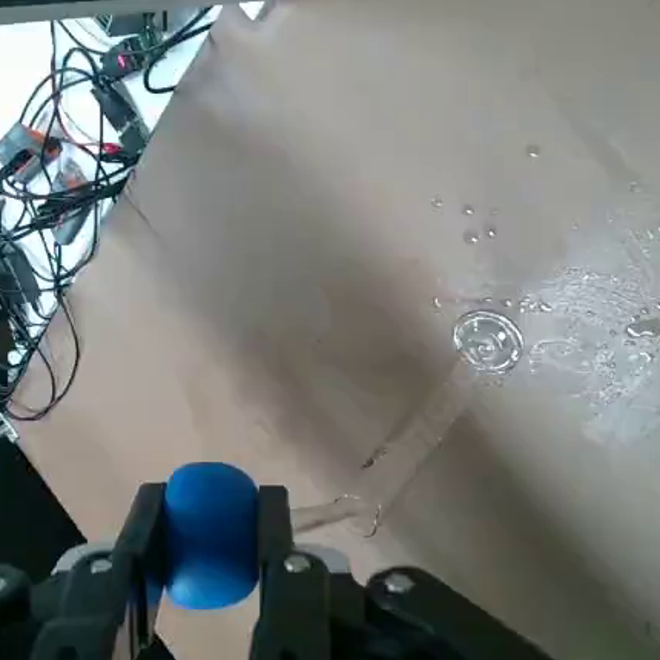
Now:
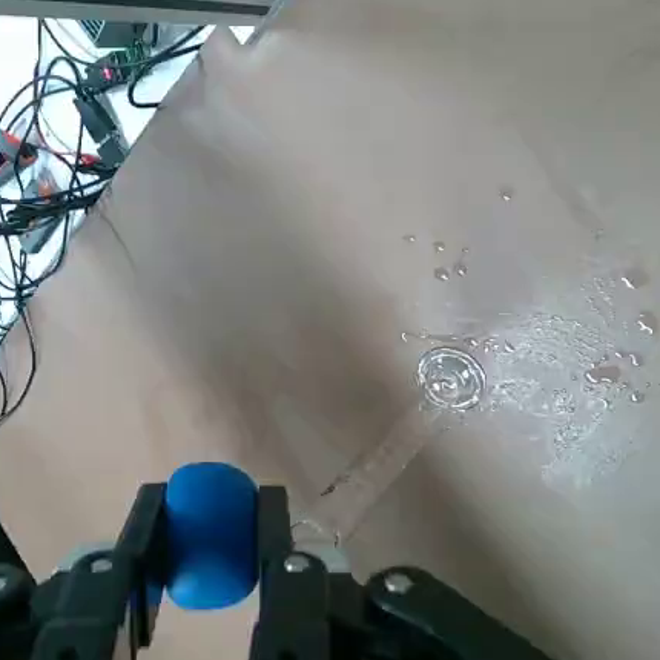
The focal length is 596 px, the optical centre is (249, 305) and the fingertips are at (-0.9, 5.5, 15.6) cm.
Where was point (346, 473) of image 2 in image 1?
[384, 445]
